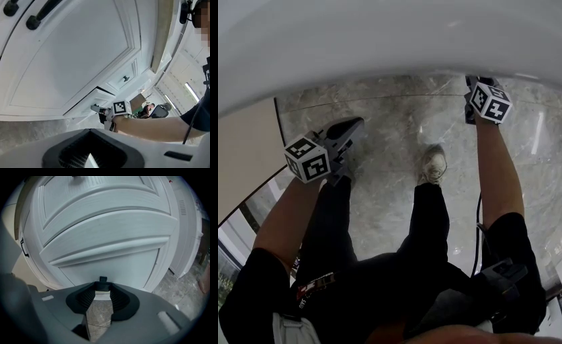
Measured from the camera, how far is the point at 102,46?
203 millimetres

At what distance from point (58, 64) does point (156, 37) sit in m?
0.39

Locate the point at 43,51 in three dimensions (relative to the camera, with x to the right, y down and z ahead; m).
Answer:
(-0.107, -0.061, 0.119)

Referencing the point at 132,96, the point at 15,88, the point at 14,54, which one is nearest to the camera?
the point at 14,54

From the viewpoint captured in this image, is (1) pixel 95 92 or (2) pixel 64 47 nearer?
(2) pixel 64 47

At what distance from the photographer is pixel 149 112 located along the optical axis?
11.561ft

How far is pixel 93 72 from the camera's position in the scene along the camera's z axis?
260 millimetres

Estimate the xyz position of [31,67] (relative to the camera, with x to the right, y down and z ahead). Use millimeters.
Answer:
(-139, -34, 124)

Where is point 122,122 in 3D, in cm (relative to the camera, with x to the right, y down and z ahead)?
(8.0, 16.8, 35.5)

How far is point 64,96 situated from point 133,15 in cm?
30.7

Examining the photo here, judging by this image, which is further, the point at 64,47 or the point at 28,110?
the point at 28,110

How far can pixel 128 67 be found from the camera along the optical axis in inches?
15.32

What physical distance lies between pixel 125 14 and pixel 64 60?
17.1 centimetres

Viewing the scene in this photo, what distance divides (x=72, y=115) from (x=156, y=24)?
573 millimetres

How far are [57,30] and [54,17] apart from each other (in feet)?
0.07

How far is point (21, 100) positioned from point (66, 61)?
0.16 metres

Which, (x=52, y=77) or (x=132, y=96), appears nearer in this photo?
(x=52, y=77)

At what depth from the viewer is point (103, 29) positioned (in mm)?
167

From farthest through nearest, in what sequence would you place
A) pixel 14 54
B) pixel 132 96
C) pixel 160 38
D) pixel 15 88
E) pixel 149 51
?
pixel 132 96 → pixel 149 51 → pixel 160 38 → pixel 15 88 → pixel 14 54

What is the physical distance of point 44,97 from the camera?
0.20m

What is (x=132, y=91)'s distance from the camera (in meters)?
1.05

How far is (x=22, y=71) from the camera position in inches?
4.49

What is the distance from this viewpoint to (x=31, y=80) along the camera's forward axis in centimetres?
14.1
